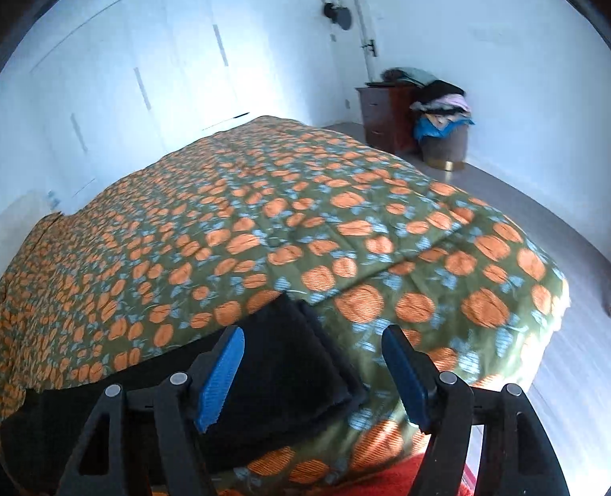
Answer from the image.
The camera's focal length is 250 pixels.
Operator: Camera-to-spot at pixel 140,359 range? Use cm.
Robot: 24.8
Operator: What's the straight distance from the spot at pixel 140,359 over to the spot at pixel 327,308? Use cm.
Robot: 25.8
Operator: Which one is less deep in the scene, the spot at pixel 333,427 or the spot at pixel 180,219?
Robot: spot at pixel 333,427
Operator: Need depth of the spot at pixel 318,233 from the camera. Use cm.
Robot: 35.1
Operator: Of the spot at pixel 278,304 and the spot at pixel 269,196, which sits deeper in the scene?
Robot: spot at pixel 269,196
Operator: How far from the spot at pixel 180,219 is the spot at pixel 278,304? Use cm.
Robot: 41.1
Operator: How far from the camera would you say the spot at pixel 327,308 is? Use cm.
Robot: 25.0
